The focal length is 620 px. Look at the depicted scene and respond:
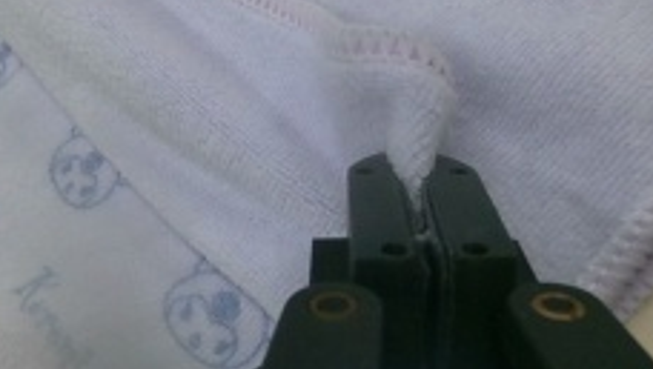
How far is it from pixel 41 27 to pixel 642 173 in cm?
15.9

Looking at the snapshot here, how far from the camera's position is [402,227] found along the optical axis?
0.276 feet

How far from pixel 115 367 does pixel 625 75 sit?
10.9cm

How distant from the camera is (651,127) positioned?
98 millimetres

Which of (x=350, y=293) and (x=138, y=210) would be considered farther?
(x=138, y=210)

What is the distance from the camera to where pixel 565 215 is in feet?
0.331

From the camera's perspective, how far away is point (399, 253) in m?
0.081

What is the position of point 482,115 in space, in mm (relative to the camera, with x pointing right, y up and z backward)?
(30, 13, -120)

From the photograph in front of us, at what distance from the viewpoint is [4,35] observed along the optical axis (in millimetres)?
187

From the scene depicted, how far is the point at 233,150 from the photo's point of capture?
0.132 m

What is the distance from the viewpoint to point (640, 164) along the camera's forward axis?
97mm

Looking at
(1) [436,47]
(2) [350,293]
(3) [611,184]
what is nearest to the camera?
(2) [350,293]

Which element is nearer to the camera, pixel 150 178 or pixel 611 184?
pixel 611 184

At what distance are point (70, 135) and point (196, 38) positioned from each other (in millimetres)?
43

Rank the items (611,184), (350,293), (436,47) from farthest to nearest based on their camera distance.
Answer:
(436,47) → (611,184) → (350,293)

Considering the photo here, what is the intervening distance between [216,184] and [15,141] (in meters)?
0.073

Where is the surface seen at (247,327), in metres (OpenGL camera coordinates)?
(-0.014, -0.026, -0.114)

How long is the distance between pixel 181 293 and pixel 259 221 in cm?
2.1

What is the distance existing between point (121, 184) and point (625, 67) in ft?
0.372

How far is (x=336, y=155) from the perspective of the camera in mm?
124

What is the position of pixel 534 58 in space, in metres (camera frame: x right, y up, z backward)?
(0.039, 0.024, -0.116)

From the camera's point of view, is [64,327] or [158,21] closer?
[64,327]

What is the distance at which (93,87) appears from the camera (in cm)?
16.5
